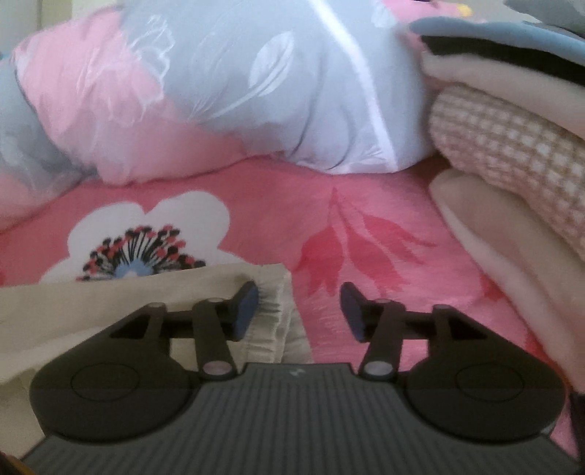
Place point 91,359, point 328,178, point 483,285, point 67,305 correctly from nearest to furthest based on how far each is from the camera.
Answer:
1. point 91,359
2. point 67,305
3. point 483,285
4. point 328,178

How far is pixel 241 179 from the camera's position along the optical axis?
31.5cm

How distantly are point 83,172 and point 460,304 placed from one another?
0.49 meters

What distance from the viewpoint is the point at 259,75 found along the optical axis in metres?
0.21

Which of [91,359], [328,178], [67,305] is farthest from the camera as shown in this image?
[328,178]

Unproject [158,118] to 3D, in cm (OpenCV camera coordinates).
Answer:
(-12.7, -10.0, 21.4)

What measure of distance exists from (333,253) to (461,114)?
0.540 feet

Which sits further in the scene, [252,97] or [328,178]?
[328,178]

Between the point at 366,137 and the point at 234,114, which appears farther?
the point at 366,137

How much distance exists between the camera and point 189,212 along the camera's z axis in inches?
10.66

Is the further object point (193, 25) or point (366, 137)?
point (366, 137)

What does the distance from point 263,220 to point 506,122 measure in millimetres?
229

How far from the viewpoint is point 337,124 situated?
0.26 meters

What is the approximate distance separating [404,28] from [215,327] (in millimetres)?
296

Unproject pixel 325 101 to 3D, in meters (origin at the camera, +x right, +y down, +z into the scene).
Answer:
(0.027, -0.117, 0.236)

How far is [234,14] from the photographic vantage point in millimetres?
182

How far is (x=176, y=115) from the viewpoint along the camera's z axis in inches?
8.52

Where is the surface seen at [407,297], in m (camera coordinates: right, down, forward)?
(0.086, 0.055, 0.196)

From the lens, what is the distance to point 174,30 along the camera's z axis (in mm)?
177

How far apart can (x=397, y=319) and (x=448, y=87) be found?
230mm

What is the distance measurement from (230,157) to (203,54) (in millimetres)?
136

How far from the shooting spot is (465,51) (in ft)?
0.48

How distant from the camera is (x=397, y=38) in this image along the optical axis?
0.21 m
